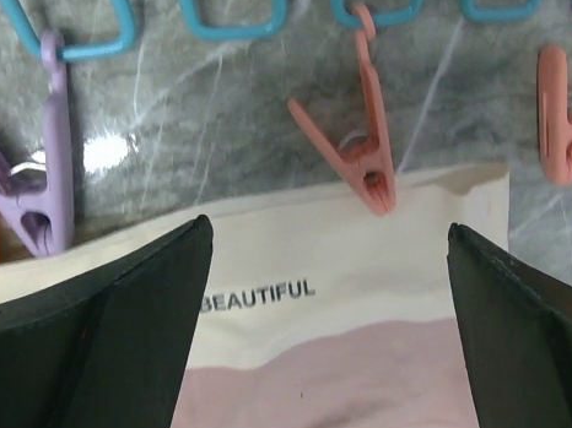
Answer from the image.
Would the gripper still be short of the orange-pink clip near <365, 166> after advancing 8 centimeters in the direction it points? no
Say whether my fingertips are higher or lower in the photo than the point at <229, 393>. In the photo, the fingertips appear higher than the point at <229, 393>.
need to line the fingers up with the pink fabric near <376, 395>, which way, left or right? Compared with the jaws, the pink fabric is off to the right.
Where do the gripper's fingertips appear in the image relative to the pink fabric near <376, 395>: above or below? In the image, the gripper's fingertips are above the pink fabric near <376, 395>.
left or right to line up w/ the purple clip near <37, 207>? To line up with the purple clip near <37, 207>, the gripper must shift left.
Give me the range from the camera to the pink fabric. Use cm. The distance between the lens and the pink fabric is 24.8 centimeters.
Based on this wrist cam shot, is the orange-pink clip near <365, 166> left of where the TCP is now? no
